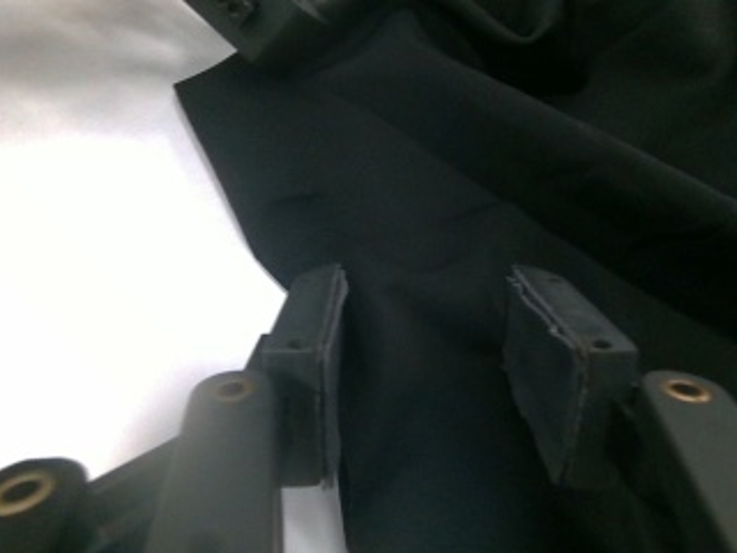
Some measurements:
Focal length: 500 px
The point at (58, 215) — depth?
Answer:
The depth is 14.6 centimeters.
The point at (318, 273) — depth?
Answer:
The depth is 9.3 centimeters.
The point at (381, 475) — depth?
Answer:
The depth is 9.1 centimeters.
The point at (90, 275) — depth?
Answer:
The depth is 13.7 centimeters.
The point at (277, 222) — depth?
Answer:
The depth is 12.2 centimeters.
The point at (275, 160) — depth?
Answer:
The depth is 13.6 centimeters.
